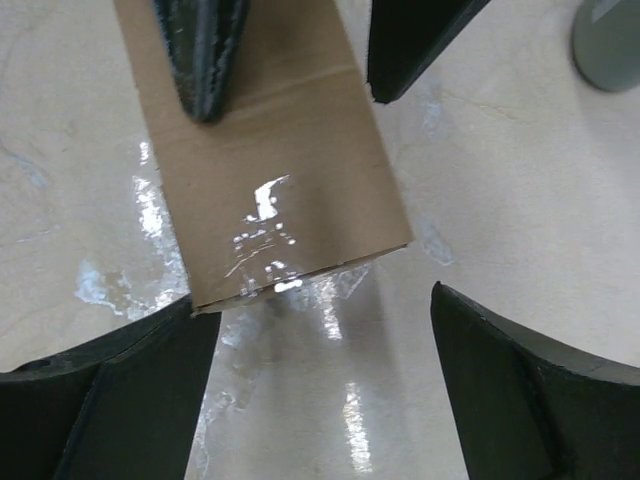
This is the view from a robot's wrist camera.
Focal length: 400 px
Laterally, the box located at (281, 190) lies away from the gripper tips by 1.1 cm to the left.
